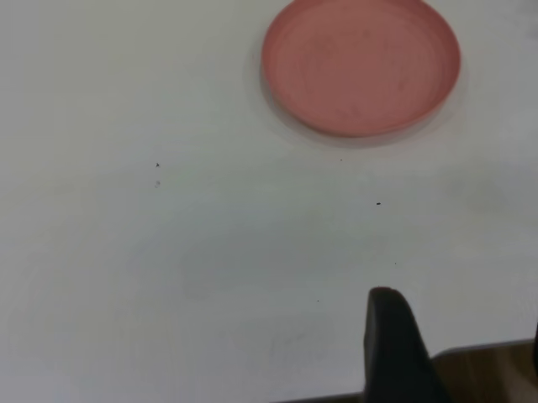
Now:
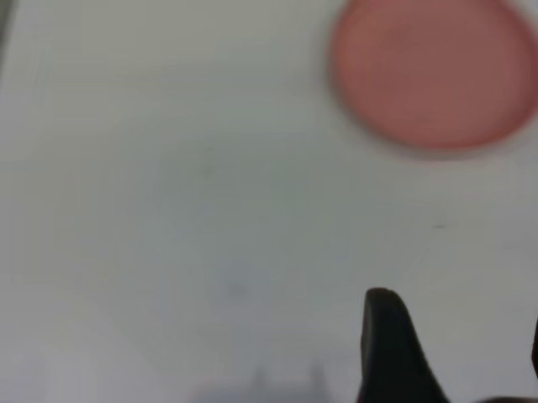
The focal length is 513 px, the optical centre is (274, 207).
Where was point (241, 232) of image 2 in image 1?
[198, 231]
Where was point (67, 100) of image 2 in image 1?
[18, 136]
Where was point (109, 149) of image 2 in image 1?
[62, 174]
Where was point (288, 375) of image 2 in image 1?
[259, 357]
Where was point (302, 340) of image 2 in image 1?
[268, 322]
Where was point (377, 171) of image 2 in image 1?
[318, 160]
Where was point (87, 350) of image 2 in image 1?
[56, 364]
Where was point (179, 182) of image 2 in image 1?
[133, 195]
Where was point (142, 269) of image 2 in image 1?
[104, 280]
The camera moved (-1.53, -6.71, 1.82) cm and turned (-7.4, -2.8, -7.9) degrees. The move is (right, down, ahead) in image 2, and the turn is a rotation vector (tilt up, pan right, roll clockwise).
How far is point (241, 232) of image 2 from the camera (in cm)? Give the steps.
Same point in image 1: (198, 231)
Lens distortion: small
Corrected for the turn = (198, 231) rotated by (7.4, 2.8, 7.9) degrees = (225, 156)
Parallax in y = 156 − 232 = -76 px
Pixels from centre = 156 − 207 = -51 px
Depth = (focal length × move down − pixels from centre × move ahead) ÷ parallax = (513 × (-6.71) − (-51) × 1.82) ÷ (-76) = (-3442.23 − (-92.82)) ÷ (-76) = -3349.41 ÷ (-76) = 44.1 cm
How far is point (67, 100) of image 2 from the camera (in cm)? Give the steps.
Same point in image 1: (18, 136)
Lens distortion: small
Corrected for the turn = (18, 136) rotated by (7.4, 2.8, 7.9) degrees = (58, 36)
Parallax in y = 36 − 100 = -64 px
Pixels from centre = 36 − 207 = -171 px
Depth = (focal length × move down − pixels from centre × move ahead) ÷ parallax = (513 × (-6.71) − (-171) × 1.82) ÷ (-64) = (-3442.23 − (-311.22)) ÷ (-64) = -3131.01 ÷ (-64) = 48.9 cm
